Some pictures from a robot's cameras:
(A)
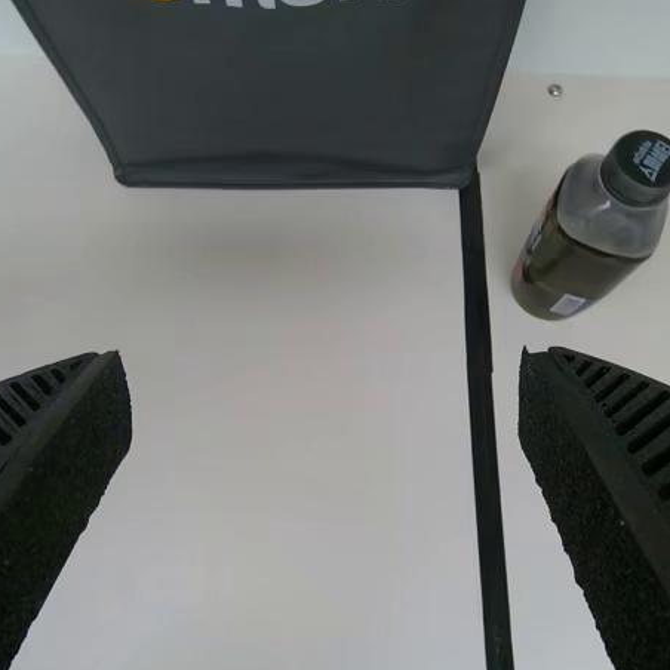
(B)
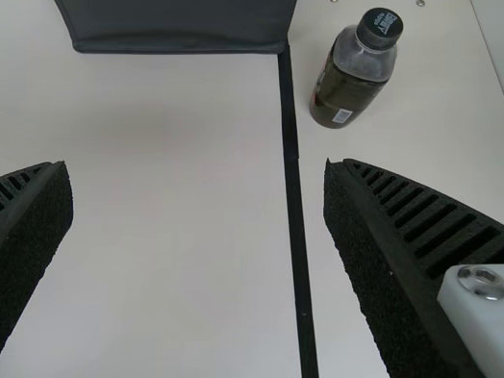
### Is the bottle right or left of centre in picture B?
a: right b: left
a

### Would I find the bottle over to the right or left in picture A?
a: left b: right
b

